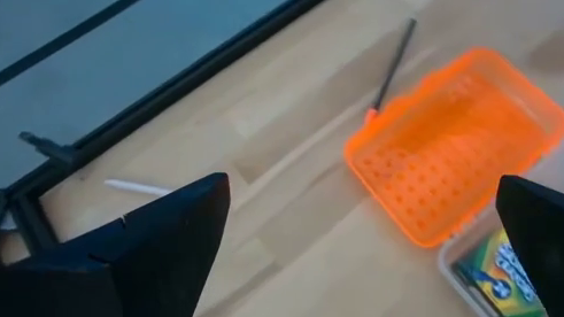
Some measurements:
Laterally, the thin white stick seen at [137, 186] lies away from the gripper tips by 22 centimeters to the left.
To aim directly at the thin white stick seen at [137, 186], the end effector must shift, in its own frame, down.
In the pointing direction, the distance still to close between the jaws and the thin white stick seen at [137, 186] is 27 centimeters.
